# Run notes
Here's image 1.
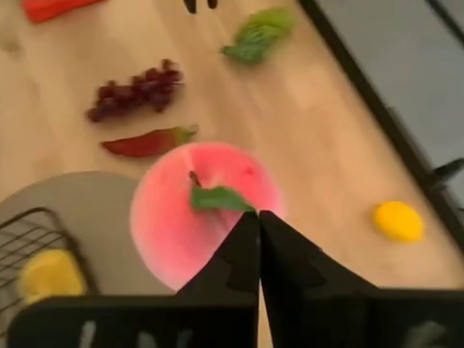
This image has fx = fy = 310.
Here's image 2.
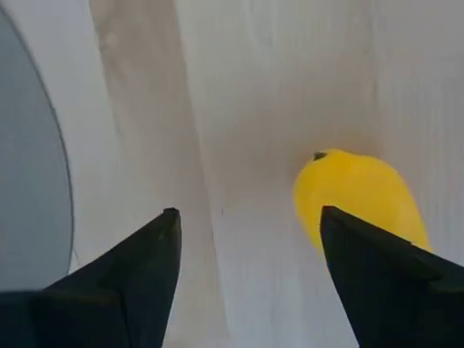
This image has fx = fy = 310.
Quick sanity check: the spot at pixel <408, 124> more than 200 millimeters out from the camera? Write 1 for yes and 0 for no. 0
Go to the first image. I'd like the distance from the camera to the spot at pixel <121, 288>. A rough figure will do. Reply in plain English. 420 millimeters, roughly.
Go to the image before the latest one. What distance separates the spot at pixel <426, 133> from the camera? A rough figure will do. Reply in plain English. 1439 millimeters or so.
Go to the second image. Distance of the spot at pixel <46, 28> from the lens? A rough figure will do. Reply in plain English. It's roughly 175 millimeters from the lens.
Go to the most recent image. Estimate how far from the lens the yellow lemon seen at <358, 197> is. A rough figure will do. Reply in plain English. It's 134 millimeters away.
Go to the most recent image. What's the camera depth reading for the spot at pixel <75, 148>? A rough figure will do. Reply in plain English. Maybe 187 millimeters.
